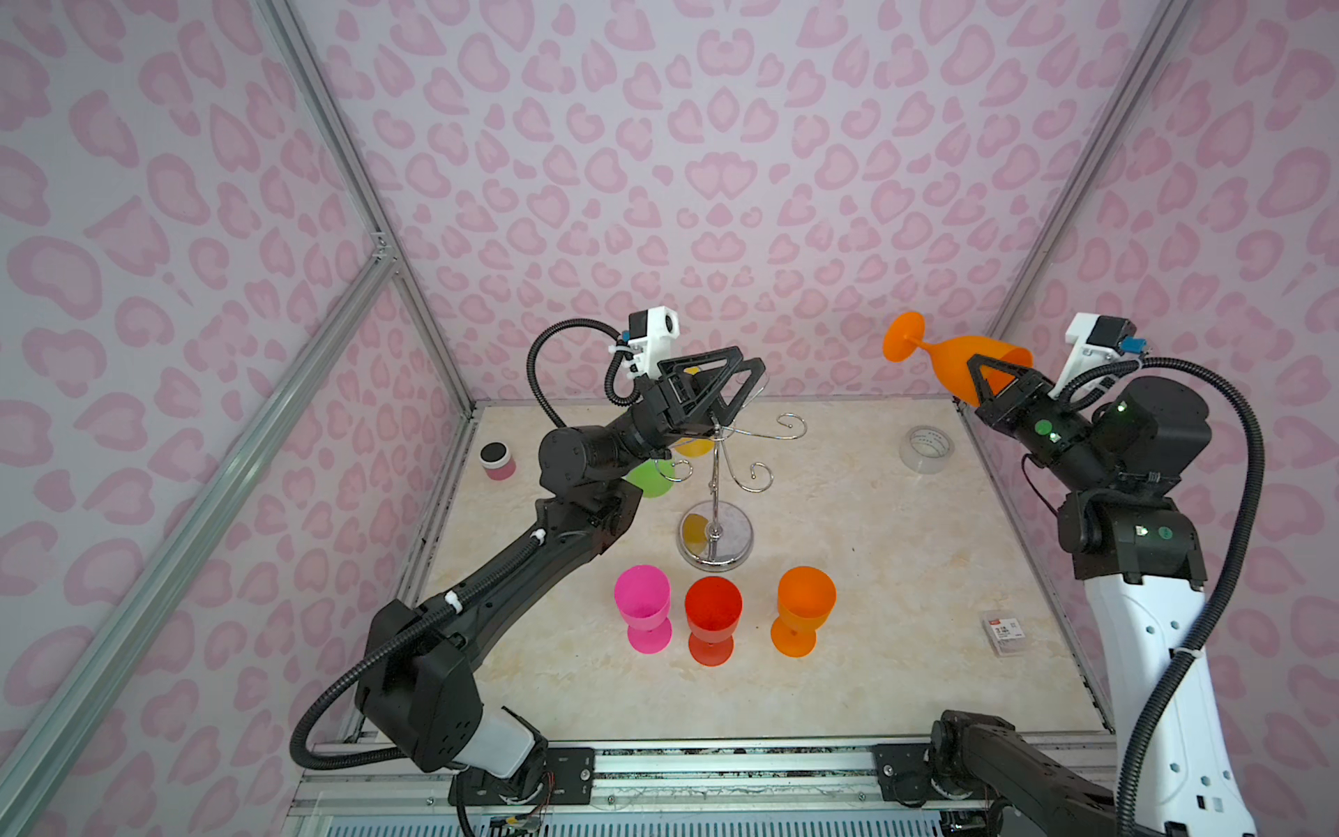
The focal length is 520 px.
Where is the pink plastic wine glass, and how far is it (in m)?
(643, 595), 0.793 m
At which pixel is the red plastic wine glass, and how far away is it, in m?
(713, 605), 0.752 m
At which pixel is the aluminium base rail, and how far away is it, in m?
(836, 789), 0.739 m
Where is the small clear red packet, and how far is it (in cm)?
(1007, 635), 85.3 cm
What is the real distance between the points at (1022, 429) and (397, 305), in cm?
104.3
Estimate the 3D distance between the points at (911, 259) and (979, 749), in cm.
81.6
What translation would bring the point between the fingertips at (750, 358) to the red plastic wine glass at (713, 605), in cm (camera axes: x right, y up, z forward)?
-2.4, -31.4, 24.3
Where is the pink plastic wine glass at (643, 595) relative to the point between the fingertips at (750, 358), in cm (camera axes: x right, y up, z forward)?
-12.9, -31.2, 28.5
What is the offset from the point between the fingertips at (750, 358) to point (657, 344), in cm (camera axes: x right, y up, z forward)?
-9.3, 2.1, 3.8
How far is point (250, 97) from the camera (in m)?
0.670
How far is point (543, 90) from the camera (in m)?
0.790
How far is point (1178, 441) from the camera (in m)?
0.409
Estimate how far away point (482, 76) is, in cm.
77.5
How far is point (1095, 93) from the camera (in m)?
0.789
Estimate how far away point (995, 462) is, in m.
1.161
